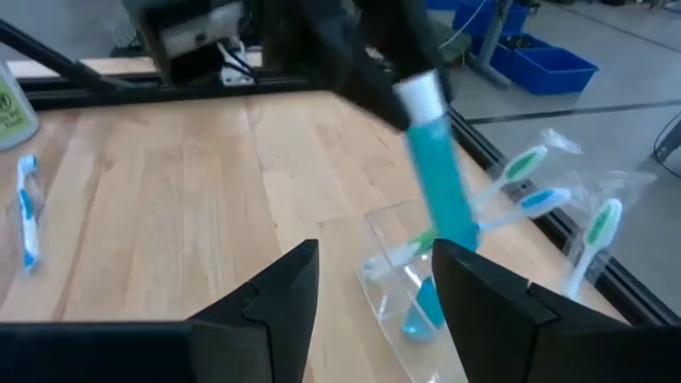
(1) Fingertips: closer than 0.04 m to the white cap?
A: No B: Yes
Solution: A
